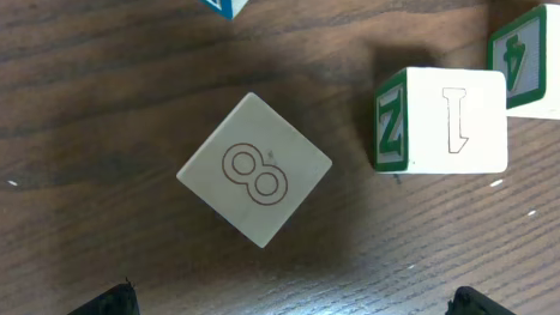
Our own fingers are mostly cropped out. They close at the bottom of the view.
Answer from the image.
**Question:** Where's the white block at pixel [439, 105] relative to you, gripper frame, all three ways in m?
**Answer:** 0.042 meters to the right / 0.040 meters up / 0.037 meters forward

